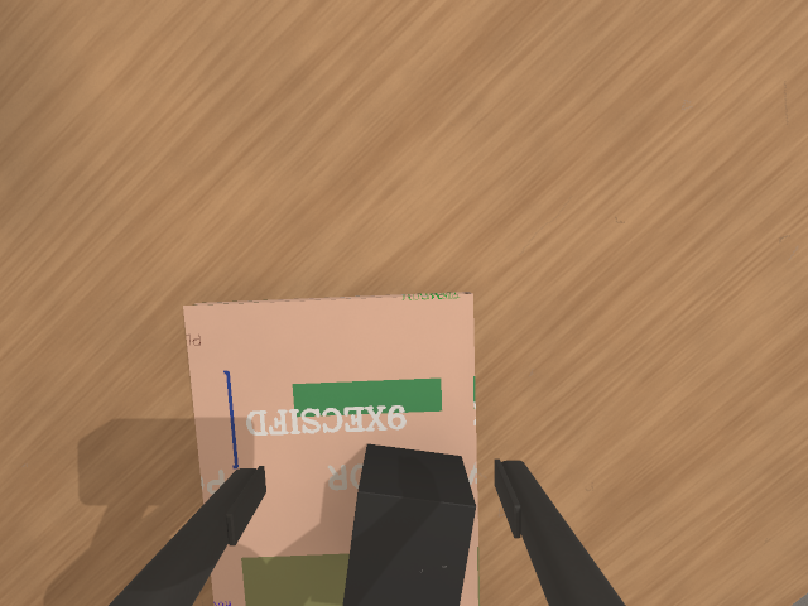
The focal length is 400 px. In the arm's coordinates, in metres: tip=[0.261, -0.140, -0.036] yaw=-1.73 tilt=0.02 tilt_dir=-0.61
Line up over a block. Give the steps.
Block: pixel (409, 529)
Going straight down, the gripper lands at: (388, 398)
Gap right in the picture ≈ 0.008 m
Gap up in the picture ≈ -0.036 m
Picture right, in the arm's axes = (cos(yaw), sin(yaw)) = (cos(-1.73), sin(-1.73)) = (-0.159, -0.987)
Picture up, in the arm's axes = (-sin(yaw), cos(yaw)) = (0.987, -0.159)
Move = gap right * picture right + gap up * picture up = 0.008 * (-0.159, -0.987) + (-0.036) * (0.987, -0.159) = (-0.037, -0.002) m
New position = tip + move = (0.261, -0.140) + (-0.037, -0.002) = (0.224, -0.142) m
Distance to move = sqrt((-0.037)^2 + (-0.002)^2) = 0.037 m
Lined up before moving (within 0.02 m)? 0.037 >= 0.02, so no
